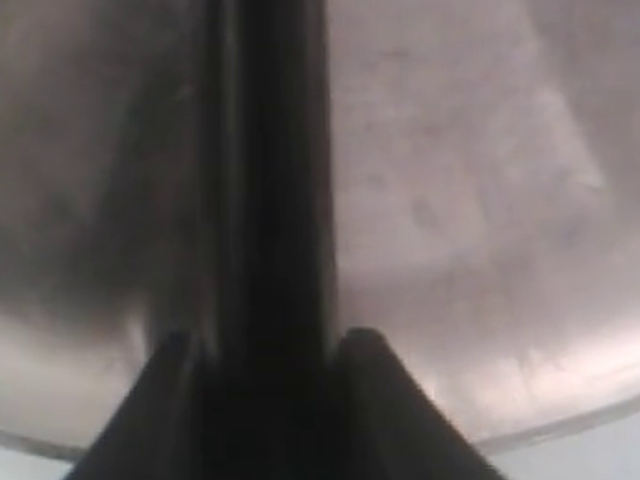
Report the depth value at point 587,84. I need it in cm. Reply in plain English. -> The scene depth at point 587,84 is 13.4 cm.
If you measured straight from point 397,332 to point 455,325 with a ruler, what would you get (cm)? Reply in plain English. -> A straight line from point 397,332 to point 455,325 would be 0.9 cm long.
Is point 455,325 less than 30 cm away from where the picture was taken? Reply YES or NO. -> YES
